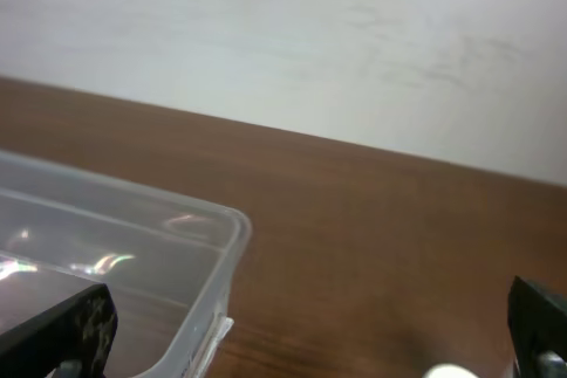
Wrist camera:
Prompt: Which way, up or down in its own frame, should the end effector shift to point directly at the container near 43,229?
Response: down

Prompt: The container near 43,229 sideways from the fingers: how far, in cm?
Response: left: 19.9

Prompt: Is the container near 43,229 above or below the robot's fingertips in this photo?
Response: above

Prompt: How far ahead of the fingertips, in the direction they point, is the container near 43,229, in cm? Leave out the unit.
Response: 17.5

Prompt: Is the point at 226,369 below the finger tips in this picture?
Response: yes

